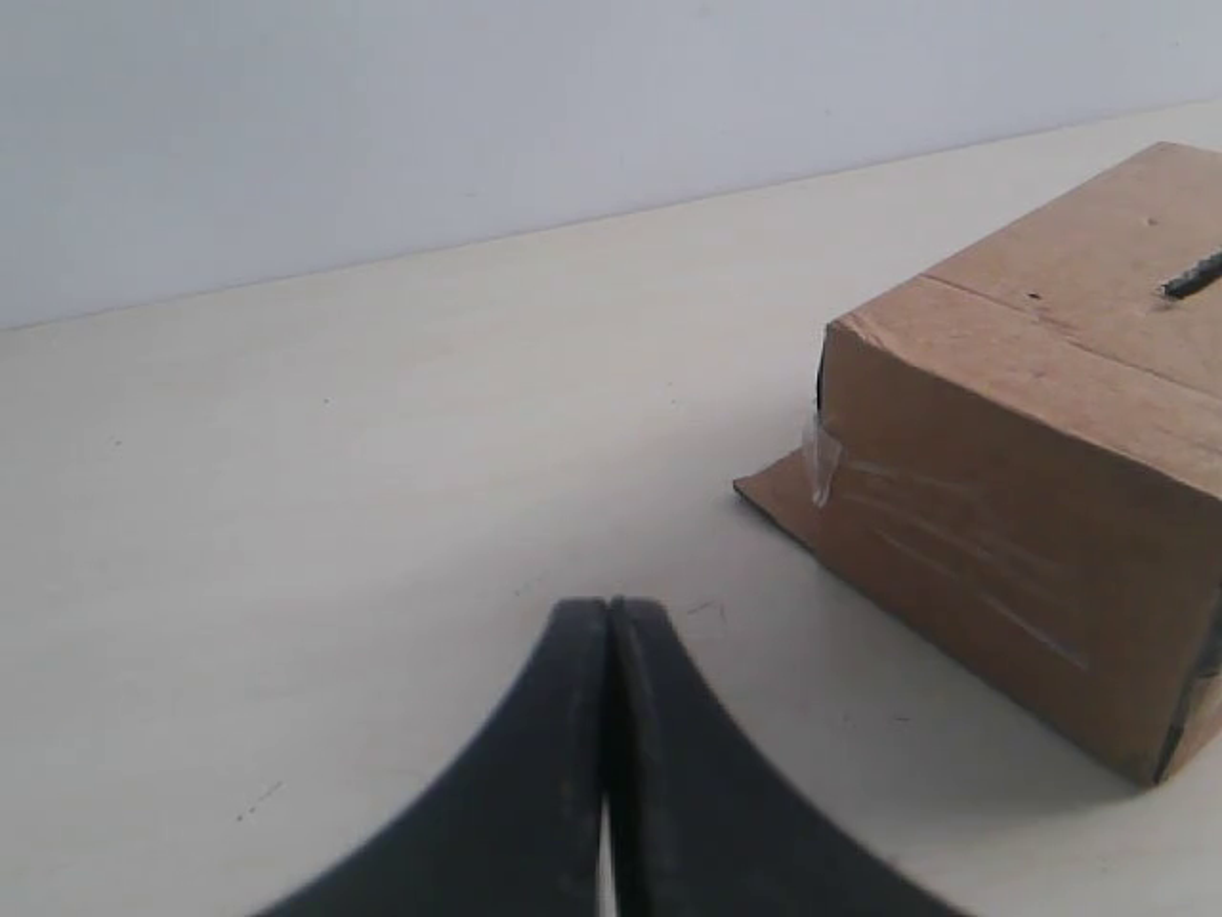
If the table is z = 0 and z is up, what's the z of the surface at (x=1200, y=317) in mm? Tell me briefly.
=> Measured up from the table, the surface at (x=1200, y=317) is at 104 mm.
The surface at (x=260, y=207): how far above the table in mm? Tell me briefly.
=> The surface at (x=260, y=207) is 53 mm above the table.
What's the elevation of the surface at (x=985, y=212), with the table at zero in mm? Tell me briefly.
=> Measured up from the table, the surface at (x=985, y=212) is at 0 mm.
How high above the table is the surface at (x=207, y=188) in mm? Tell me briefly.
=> Measured up from the table, the surface at (x=207, y=188) is at 72 mm.
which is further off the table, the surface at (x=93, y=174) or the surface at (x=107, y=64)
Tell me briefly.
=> The one that's higher is the surface at (x=107, y=64).
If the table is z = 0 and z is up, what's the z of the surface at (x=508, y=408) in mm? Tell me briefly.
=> The surface at (x=508, y=408) is 0 mm above the table.
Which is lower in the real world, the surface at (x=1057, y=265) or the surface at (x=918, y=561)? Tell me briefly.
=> The one that's lower is the surface at (x=918, y=561).
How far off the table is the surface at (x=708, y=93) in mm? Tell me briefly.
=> Relative to the table, the height of the surface at (x=708, y=93) is 72 mm.
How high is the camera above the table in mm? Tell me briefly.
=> The lens's height over the table is 265 mm.
